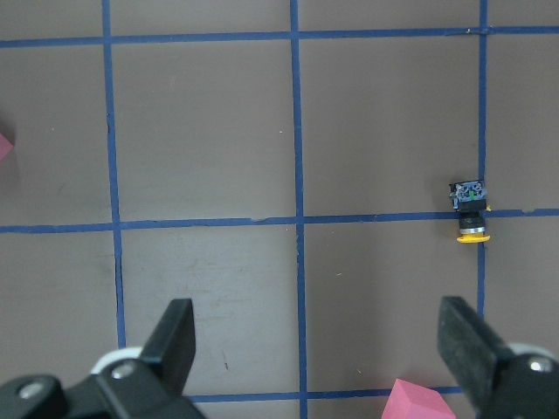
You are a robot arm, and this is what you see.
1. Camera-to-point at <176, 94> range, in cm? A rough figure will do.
52
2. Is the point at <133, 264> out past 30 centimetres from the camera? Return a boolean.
true
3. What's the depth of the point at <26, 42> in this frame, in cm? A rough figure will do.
51
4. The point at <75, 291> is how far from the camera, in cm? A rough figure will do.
53
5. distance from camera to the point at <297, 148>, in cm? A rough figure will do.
52
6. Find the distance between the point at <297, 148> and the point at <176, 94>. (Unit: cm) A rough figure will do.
17
